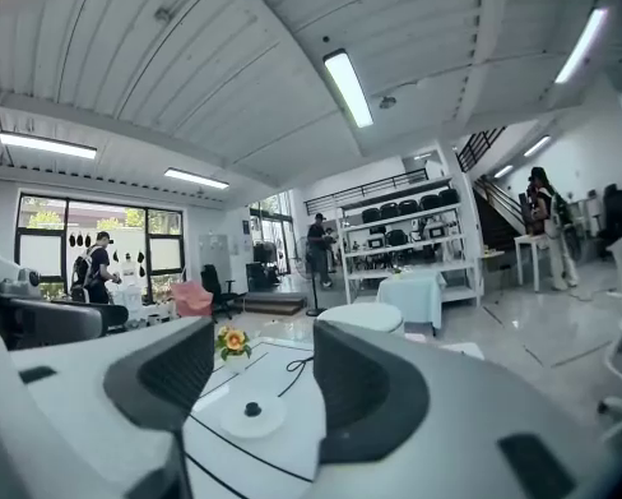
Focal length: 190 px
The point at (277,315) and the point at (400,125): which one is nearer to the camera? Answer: Depth-wise, of the point at (277,315) and the point at (400,125), the nearer is the point at (400,125).
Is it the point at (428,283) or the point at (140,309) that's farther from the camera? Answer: Checking the point at (428,283) against the point at (140,309), the farther from the camera turns out to be the point at (140,309).
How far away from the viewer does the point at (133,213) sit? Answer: The distance from the camera to the point at (133,213) is 9.6 feet.
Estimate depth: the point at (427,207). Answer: From the lens, the point at (427,207) is about 8.8 feet away.
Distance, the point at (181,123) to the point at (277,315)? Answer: The direct distance between the point at (181,123) and the point at (277,315) works out to 11.5 feet.
